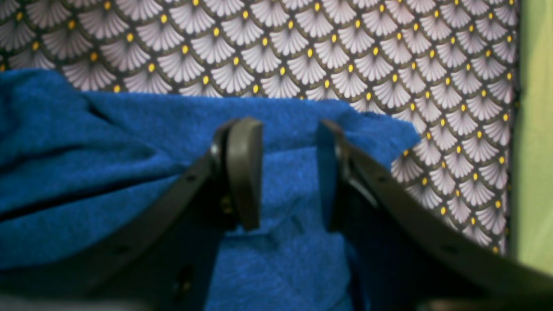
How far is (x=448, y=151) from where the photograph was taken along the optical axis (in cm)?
22.5

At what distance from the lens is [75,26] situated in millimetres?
191

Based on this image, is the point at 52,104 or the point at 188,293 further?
the point at 52,104

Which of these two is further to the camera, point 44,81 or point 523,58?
point 523,58

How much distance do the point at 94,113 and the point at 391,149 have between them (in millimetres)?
200

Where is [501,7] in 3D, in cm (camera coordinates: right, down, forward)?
(22.3, -14.7, 24.9)

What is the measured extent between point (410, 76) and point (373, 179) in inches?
7.39

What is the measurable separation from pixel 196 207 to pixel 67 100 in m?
0.146

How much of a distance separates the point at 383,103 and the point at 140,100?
0.187 meters

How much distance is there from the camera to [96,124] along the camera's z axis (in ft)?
0.529

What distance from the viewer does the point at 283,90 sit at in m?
0.208

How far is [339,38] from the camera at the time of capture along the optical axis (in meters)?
0.219

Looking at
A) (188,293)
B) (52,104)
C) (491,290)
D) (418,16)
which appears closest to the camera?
(491,290)

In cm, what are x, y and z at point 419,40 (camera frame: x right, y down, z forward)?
(12.9, -10.4, 23.2)

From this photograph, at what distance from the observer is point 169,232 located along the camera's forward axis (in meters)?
0.064

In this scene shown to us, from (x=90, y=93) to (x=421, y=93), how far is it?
258mm

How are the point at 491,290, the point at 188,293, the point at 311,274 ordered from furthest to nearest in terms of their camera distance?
the point at 311,274 → the point at 188,293 → the point at 491,290

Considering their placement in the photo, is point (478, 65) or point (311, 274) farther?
point (478, 65)

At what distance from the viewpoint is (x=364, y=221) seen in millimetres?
79

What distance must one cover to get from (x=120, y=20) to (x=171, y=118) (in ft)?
0.266

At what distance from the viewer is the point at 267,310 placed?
0.180 metres

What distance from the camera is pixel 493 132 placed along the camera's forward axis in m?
0.234

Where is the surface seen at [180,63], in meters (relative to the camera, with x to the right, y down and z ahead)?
(-0.071, -0.068, 0.199)
